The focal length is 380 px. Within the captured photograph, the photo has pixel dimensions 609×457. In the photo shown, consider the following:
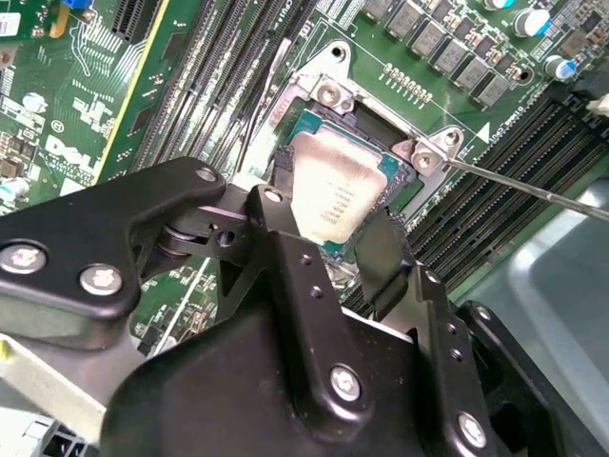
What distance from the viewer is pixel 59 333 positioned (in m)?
0.06

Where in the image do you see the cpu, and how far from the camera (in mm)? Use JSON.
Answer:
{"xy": [338, 186], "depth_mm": 154}

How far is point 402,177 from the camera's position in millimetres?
158

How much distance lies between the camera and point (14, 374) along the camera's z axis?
0.198 feet

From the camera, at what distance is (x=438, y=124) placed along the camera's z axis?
14.8 cm

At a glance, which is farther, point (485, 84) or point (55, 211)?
point (485, 84)

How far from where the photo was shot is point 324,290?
80 mm

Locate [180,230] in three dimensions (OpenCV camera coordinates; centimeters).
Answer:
(-3.3, 0.1, 10.1)

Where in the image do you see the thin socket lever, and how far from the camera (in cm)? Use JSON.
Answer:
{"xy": [532, 189], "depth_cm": 11.0}

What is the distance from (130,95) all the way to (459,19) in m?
0.11

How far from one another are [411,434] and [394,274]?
0.185 feet

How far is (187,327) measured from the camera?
0.702ft

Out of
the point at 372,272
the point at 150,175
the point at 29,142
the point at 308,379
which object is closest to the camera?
the point at 308,379

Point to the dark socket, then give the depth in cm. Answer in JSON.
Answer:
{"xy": [360, 122], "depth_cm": 14.8}

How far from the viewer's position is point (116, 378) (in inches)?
2.40

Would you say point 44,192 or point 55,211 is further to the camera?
point 44,192

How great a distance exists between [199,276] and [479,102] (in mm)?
150

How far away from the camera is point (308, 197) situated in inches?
6.17

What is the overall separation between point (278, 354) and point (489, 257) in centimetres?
14.2

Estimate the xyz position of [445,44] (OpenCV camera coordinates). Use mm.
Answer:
(50, -64, 132)
